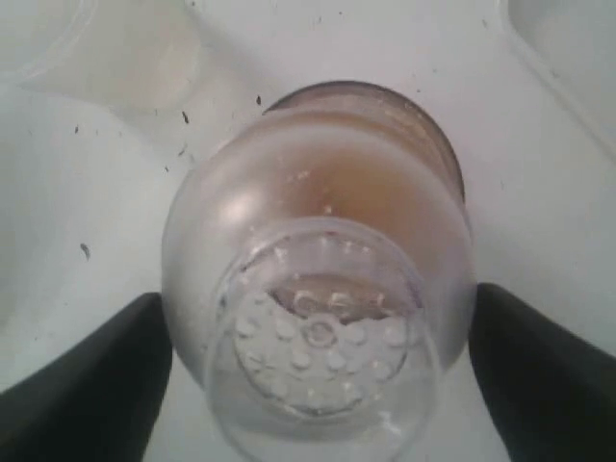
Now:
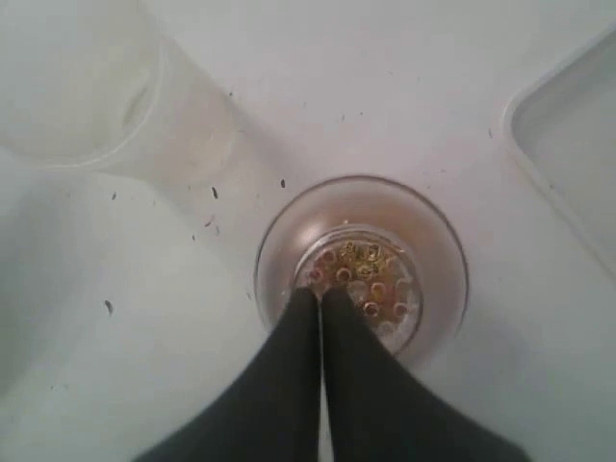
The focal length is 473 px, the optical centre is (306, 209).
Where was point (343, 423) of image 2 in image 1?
on the gripper
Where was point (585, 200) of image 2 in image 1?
[594, 90]
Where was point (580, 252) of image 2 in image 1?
[590, 148]
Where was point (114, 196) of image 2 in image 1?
[76, 130]
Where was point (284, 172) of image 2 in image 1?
[258, 88]
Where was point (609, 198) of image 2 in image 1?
out of view
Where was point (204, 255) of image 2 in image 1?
[180, 186]
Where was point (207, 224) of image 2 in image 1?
[180, 153]
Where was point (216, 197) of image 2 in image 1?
[187, 122]
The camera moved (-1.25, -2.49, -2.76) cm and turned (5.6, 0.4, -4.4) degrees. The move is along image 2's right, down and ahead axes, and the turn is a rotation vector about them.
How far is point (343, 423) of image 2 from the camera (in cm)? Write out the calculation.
In image 1: it moves with the camera, so can't triangulate
Estimated depth ≈ 6.8 cm
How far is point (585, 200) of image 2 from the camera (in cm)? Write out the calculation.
In image 1: (594, 90)
Lens distortion: small
Without the rotation = (594, 90) rotated by (-5.6, -0.4, 4.4) degrees = (591, 160)
Shift in y = 160 - 200 = -40 px
Pixels from centre = 160 - 209 = -49 px
Depth = (focal length * move down - pixels from centre * move ahead) / shift = (473 * (-2.49) - (-49) * (-2.76)) / (-40) = (-1177.77 - 135.24) / (-40) = -1313.01 / (-40) = 32.8 cm
